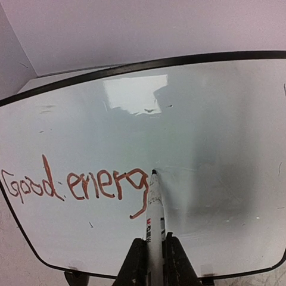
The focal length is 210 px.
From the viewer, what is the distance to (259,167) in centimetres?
13.2

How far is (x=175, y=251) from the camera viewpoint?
0.08m

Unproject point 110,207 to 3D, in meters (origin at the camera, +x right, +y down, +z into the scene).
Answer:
(-0.028, 0.054, 0.166)

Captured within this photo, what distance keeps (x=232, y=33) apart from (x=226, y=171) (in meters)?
0.47

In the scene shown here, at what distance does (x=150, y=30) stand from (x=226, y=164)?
51.0 centimetres

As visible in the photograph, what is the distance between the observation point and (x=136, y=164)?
0.491 feet

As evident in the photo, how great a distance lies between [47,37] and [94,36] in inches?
8.21

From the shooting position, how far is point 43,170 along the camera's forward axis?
168 millimetres

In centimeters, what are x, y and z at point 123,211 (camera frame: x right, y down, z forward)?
(-1.7, 5.7, 16.5)

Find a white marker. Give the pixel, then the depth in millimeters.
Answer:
(155, 208), 112 millimeters

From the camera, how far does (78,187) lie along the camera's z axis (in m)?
0.17

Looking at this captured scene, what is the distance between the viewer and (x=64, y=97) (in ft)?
0.47

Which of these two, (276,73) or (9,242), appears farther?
(9,242)

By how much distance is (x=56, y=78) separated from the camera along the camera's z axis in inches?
26.23

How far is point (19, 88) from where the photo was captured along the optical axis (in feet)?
2.46

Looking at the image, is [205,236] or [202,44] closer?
[205,236]

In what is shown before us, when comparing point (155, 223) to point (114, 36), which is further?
point (114, 36)

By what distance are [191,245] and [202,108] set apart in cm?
11.9
